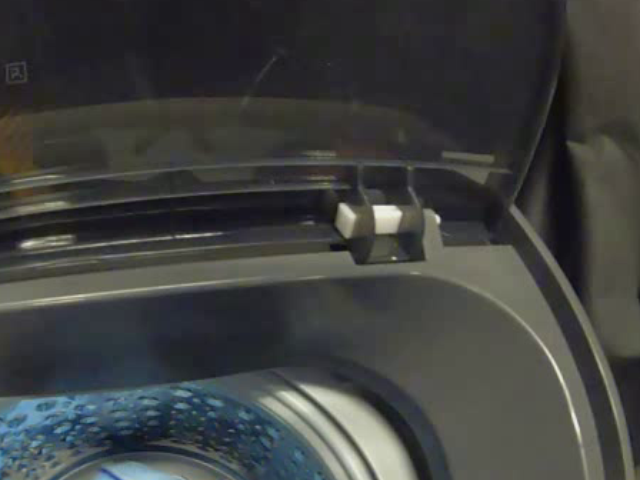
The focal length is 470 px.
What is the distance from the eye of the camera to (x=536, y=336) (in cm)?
15.1

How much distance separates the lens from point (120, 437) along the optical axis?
16.9 centimetres

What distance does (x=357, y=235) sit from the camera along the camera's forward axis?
0.170 meters

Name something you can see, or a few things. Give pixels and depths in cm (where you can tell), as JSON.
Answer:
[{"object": "lid", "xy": [67, 36]}, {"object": "washing machine drum", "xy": [125, 443], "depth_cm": 16.9}]

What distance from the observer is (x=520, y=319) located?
0.156 metres

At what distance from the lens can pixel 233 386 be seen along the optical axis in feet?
0.616
